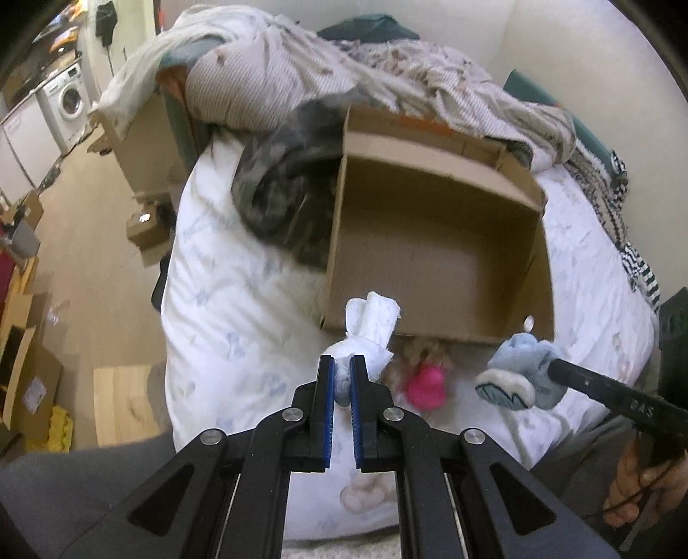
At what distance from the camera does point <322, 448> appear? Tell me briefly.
2.7 inches from the camera.
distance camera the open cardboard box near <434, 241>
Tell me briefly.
Maybe 14.3 inches.
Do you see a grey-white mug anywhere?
No
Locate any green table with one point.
I can't spot any green table.
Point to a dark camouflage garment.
<280, 194>
